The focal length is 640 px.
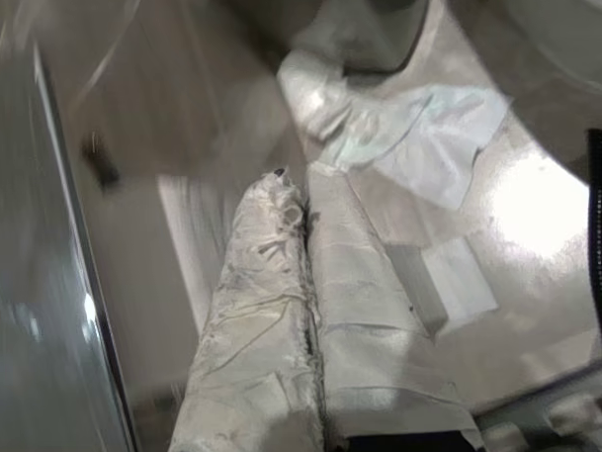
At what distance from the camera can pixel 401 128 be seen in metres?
0.88

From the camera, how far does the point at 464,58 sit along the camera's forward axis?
0.88 meters

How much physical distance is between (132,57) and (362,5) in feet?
1.03

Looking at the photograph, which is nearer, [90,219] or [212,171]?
[90,219]

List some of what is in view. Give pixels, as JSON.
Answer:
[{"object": "black coiled cable", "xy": [599, 245]}]

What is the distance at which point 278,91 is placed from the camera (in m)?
0.91

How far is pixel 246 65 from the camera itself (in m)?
0.84

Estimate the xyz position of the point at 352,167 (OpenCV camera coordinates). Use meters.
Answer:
(0.068, -0.079, 0.888)

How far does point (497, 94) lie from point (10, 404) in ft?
2.49

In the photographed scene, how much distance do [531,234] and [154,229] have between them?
0.60 metres

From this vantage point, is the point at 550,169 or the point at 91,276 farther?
the point at 550,169

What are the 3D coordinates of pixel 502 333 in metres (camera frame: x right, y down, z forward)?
(0.241, 0.130, 0.797)

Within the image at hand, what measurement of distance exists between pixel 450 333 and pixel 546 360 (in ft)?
0.36

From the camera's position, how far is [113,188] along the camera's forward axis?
0.32 m

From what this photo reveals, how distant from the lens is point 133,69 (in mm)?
556

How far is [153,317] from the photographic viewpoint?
0.31 m

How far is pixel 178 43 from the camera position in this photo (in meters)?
0.67

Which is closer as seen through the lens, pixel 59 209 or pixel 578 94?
pixel 59 209
